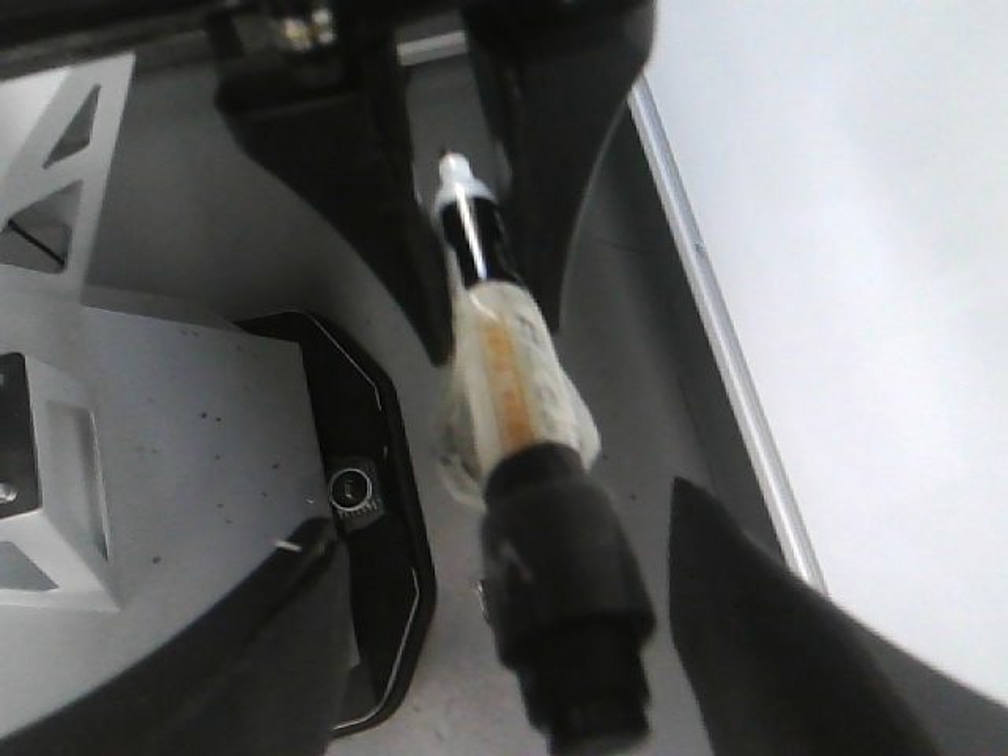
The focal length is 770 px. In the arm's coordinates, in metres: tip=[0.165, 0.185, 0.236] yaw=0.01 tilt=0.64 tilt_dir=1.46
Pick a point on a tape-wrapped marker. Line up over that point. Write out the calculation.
Tape-wrapped marker: pixel (504, 380)
Spot straight below the gripper: (519, 572)
Gap right in the picture ≈ -0.002 m
Gap up in the picture ≈ 0.030 m
Picture right, in the arm's axes = (cos(yaw), sin(yaw)) = (cos(0.01), sin(0.01)) = (1.000, 0.010)
Picture up, in the arm's axes = (-sin(yaw), cos(yaw)) = (-0.010, 1.000)
Move = gap right · picture right + gap up · picture up = -0.002 · (1.000, 0.010) + 0.030 · (-0.010, 1.000) = (-0.002, 0.030) m
Goal = tip + move = (0.165, 0.185) + (-0.002, 0.030) = (0.163, 0.215) m
Length of the move = √((-0.002)² + 0.030²) = 0.030 m
Lined up already (within 0.02 m)? 0.030 ≥ 0.02, so no
